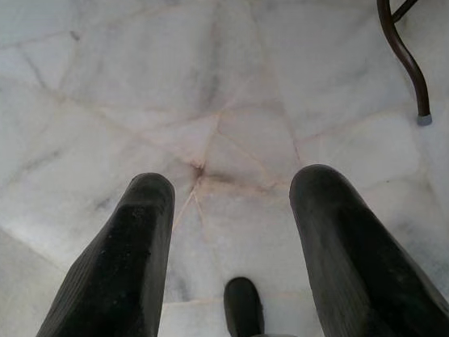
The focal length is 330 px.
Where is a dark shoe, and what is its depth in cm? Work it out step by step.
Pixel: (242, 302)
Edges: (225, 313), (262, 308)
Span in pixels = sqrt((262 - 225)**2 + (313 - 308)**2) = 37 px
Real span ~ 7.0 cm
Depth = focal length * real span / span in pixels = 330 * 7.0 / 37 = 62.4 cm
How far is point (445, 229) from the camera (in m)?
0.669
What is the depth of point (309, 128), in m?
0.727
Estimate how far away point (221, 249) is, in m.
0.662
